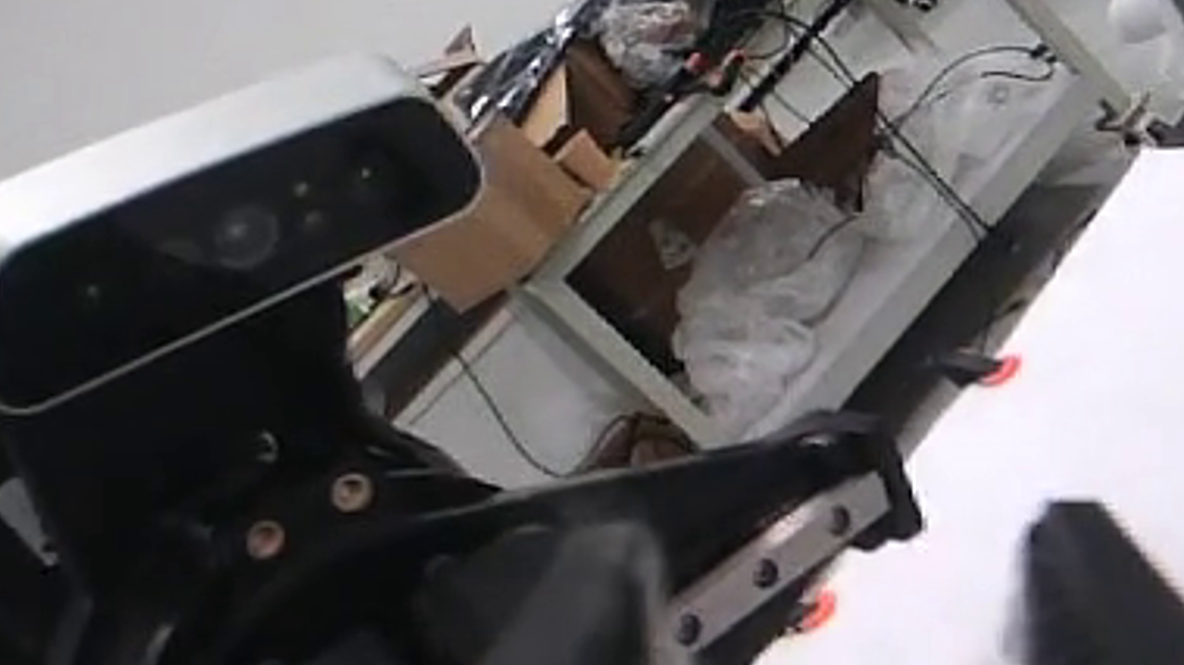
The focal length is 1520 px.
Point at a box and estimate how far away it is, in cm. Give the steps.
Pixel: (473, 257)
Edge pixels: (431, 291), (545, 154)
Apparent size = sqrt((545 - 431)^2 + (291 - 154)^2) = 178 px
True size: about 26.1 cm
Depth = focal length * true size / apparent size = 1520 * 26.1 / 178 = 222.9 cm
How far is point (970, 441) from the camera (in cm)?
74.6
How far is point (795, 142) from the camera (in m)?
2.71
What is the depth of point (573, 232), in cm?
226.9
